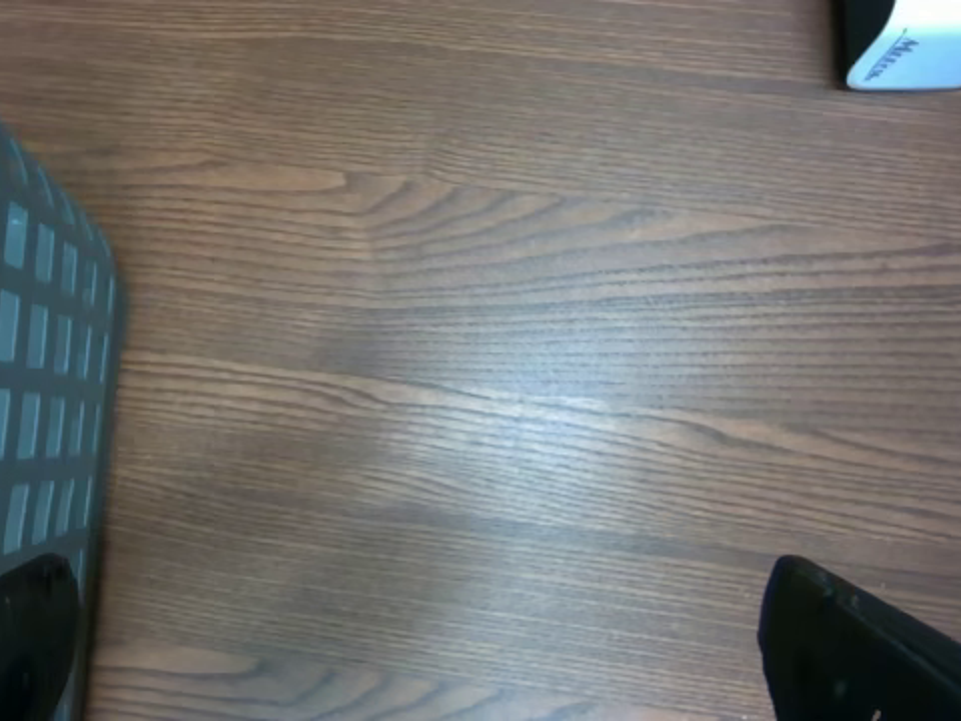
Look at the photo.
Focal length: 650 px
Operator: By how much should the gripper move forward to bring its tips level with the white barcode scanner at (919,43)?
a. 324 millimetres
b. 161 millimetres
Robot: a. 324 millimetres
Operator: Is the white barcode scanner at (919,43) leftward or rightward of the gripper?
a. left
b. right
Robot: b. right
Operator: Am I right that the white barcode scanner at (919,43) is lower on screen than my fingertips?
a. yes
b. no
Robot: b. no
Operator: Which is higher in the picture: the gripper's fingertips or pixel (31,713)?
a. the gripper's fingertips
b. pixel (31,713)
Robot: a. the gripper's fingertips
